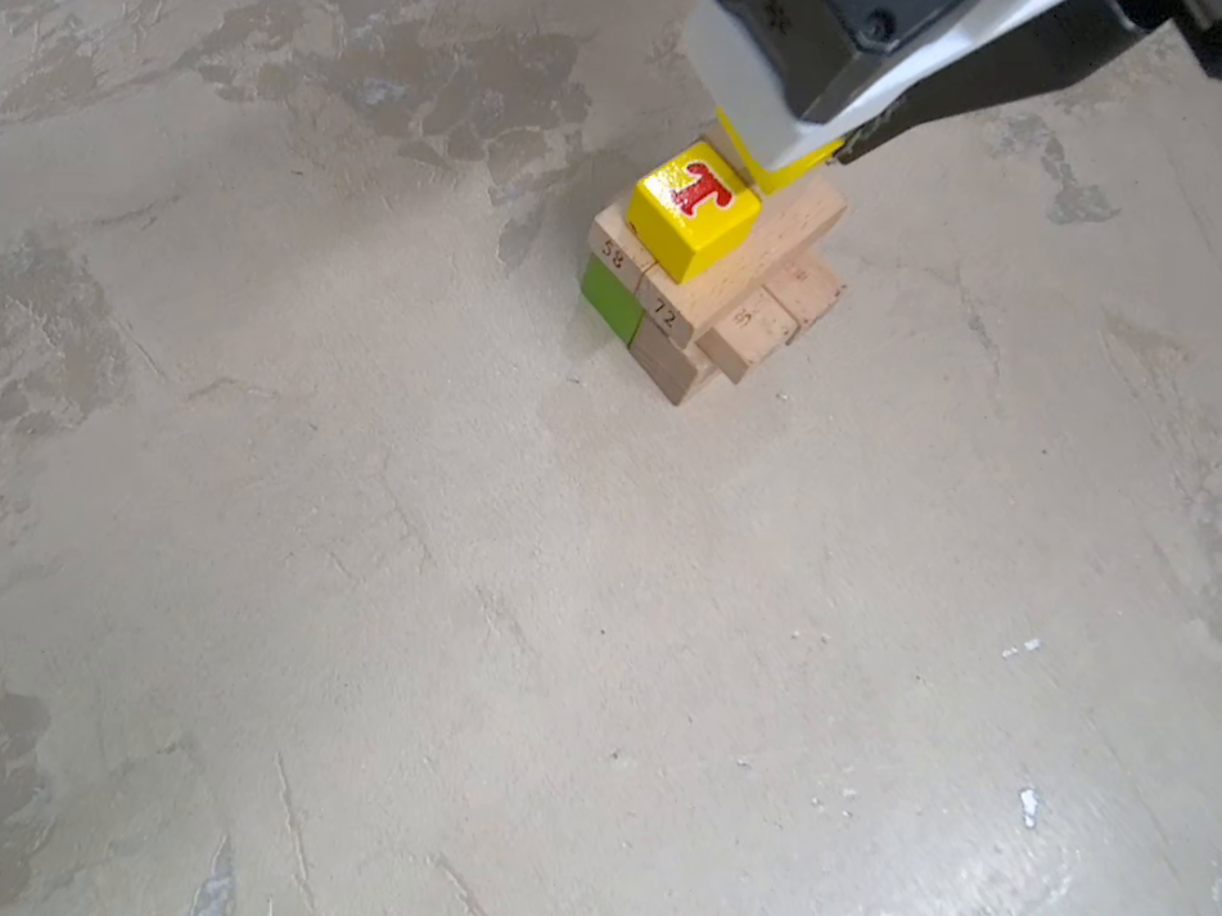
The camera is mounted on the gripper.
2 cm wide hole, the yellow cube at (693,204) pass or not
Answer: no
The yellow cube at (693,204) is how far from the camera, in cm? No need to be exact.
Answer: 27 cm
